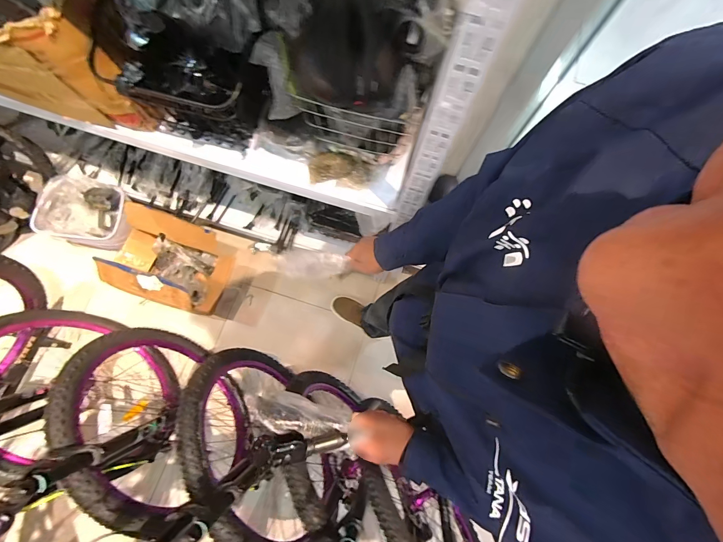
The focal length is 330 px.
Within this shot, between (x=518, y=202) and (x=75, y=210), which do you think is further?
(x=75, y=210)

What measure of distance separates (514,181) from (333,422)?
0.463 m

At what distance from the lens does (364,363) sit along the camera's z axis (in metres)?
1.393

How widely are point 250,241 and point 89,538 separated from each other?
3.788ft

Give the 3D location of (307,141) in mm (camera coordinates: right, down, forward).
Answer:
(-128, -306, 776)

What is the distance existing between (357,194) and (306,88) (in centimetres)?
29.8

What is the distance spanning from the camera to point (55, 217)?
3.906 ft

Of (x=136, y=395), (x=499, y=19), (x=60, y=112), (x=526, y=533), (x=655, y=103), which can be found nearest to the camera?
(x=655, y=103)

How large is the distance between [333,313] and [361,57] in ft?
3.378

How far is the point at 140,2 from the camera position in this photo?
24.90 inches

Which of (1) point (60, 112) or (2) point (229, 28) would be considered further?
(1) point (60, 112)

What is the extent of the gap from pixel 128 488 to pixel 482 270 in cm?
151.2

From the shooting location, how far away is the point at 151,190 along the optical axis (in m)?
1.286

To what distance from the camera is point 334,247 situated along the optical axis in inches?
53.06

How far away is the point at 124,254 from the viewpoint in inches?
49.88

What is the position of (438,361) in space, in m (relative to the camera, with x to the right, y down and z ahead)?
(0.083, 0.098, 0.354)

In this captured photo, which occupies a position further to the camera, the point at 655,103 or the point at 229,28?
the point at 229,28

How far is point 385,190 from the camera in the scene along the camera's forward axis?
81.8 centimetres

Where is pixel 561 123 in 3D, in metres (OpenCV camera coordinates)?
(0.147, -0.108, 0.241)

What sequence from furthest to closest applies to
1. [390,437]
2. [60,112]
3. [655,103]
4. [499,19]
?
[60,112] > [390,437] > [499,19] > [655,103]

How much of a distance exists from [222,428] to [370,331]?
66.2 cm

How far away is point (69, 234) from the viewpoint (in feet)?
3.941

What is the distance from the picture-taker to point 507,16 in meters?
0.332
